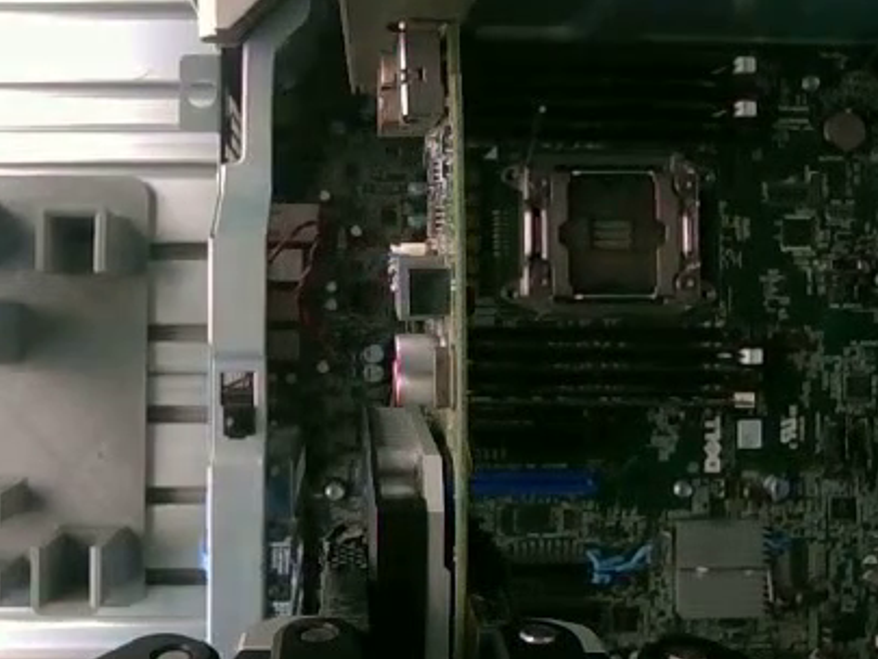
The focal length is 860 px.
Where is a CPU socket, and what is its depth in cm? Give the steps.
Location: (608, 239)
Endpoints: (524, 235), (700, 231)
Apparent size = √((700 − 524)² + (235 − 231)²) = 176 px
Real size ≈ 8.4 cm
Depth = focal length × real size / apparent size = 860 × 8.4 / 176 = 41.0 cm
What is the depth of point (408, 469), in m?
0.14
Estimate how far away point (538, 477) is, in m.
0.40
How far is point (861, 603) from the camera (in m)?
0.41
